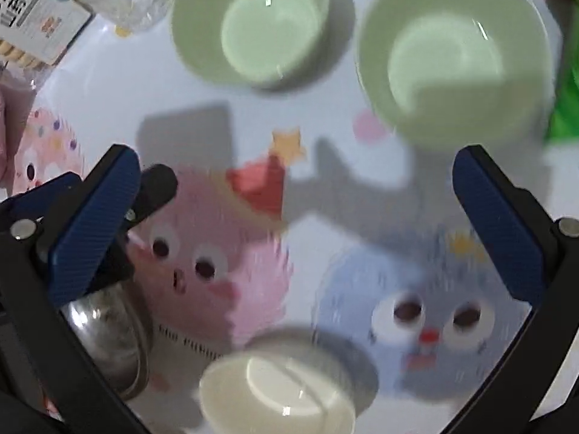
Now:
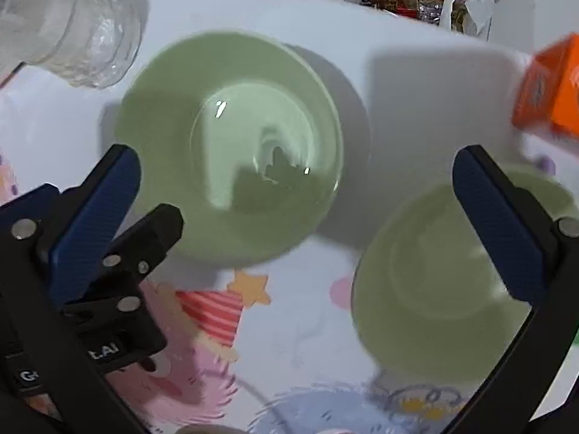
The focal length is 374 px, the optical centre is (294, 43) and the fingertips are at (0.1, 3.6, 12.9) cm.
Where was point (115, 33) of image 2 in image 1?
out of view
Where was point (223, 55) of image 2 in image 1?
out of view
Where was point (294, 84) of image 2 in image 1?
out of view
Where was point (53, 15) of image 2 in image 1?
out of view
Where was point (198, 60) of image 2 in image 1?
out of view
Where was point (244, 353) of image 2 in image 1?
[292, 221]
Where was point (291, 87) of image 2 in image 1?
out of view
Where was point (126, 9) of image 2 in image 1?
out of view
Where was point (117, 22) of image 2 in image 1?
out of view
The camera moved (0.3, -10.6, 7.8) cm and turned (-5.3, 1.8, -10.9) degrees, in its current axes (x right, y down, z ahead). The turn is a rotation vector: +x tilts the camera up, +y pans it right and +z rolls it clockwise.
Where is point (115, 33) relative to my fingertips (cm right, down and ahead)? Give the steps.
In image 1: out of view, so can't triangulate
Depth ≈ 23.6 cm
Right of the camera ≈ -12.2 cm
Down from the camera ≈ -0.7 cm
Offset = (right, down, depth) - fingertips = (-12.2, -0.7, 23.6) - (0.1, 3.6, 12.9) = (-12.3, -4.3, 10.7) cm
Between the fingers? no
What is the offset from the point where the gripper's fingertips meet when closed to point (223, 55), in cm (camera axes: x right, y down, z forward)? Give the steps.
In image 1: out of view, so can't triangulate
Depth ≈ 20.4 cm
Right of the camera = (x - centre x) · depth / focal length = (223 - 294) · 20.4 / 374 = -3.9 cm
Down from the camera = (y - centre y) · depth / focal length = (55 - 43) · 20.4 / 374 = 0.7 cm
Offset = (right, down, depth) - fingertips = (-3.9, 0.7, 20.4) - (0.1, 3.6, 12.9) = (-4.0, -2.9, 7.5) cm
Between the fingers? no
